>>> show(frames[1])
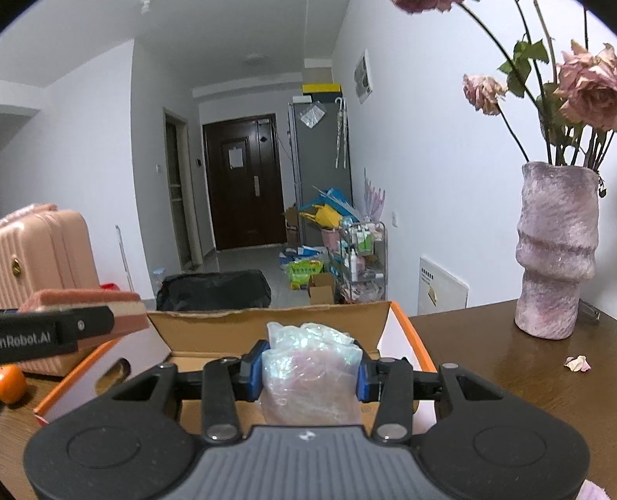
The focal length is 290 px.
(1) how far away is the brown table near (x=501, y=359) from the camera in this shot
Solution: 28 centimetres.
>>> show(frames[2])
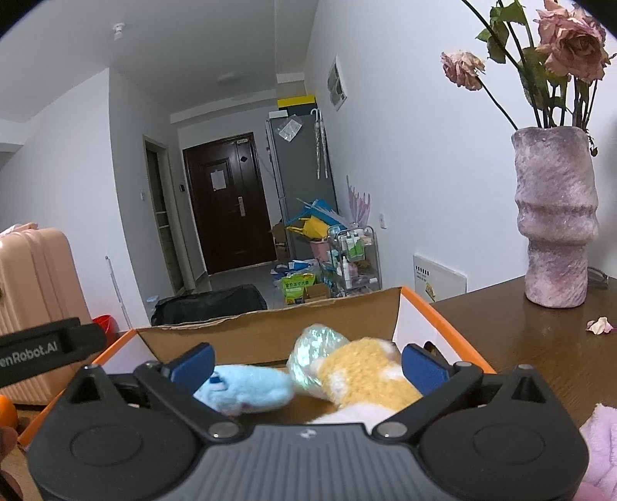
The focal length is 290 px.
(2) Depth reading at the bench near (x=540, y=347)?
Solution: Depth: 23 centimetres.
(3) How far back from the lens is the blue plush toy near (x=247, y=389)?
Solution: It's 20 centimetres away.
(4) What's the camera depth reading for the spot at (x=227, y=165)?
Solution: Maybe 418 centimetres.
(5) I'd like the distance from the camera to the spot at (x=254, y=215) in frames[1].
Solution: Roughly 460 centimetres from the viewpoint.
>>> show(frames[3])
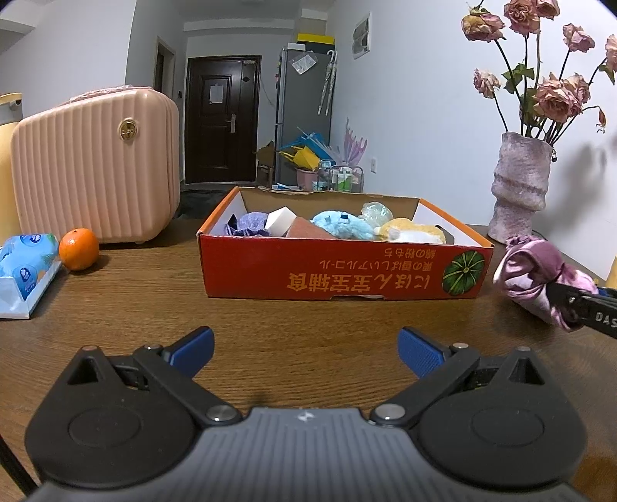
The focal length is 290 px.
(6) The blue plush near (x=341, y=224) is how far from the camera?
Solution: About 37 centimetres from the camera.
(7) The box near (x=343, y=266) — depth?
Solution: Close to 28 centimetres.
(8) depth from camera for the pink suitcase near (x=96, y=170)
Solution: I'd say 32 centimetres.
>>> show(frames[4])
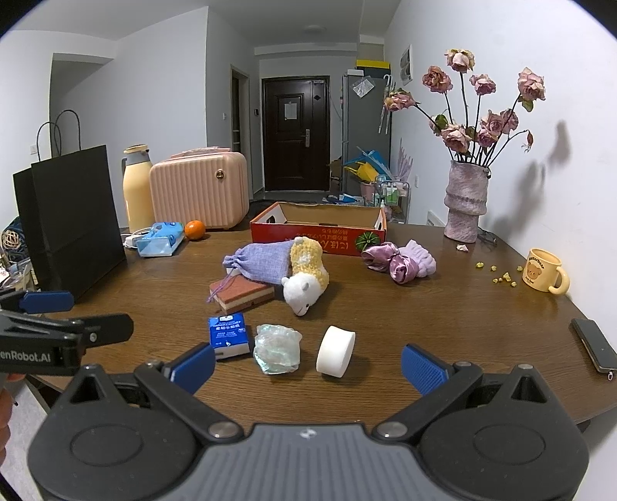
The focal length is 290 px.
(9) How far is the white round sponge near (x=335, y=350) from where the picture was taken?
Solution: The depth is 32 centimetres.
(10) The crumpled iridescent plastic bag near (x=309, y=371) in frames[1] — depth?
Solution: Maybe 10 centimetres.
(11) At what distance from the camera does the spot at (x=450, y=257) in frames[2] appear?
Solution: 98 centimetres.
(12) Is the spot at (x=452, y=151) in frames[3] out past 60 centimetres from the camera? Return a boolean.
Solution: true
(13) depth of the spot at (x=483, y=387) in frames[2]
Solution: Roughly 8 centimetres.
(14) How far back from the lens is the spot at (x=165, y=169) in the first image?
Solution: About 293 centimetres.
